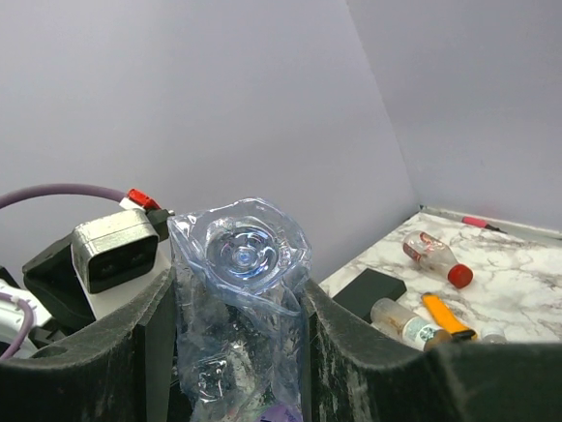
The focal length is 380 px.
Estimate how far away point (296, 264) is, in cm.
12.0
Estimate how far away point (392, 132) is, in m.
0.93
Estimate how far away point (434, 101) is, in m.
0.77
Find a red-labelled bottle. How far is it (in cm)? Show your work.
Position in the image: (429, 252)
Opposite edges: (405, 239), (472, 278)
Size in the image = √((472 - 405)² + (278 - 239)²) = 78 px
Actual size ≈ 14.7 cm
Distance = focal length × actual size / size in the image = 380 × 14.7 / 78 = 71.6 cm
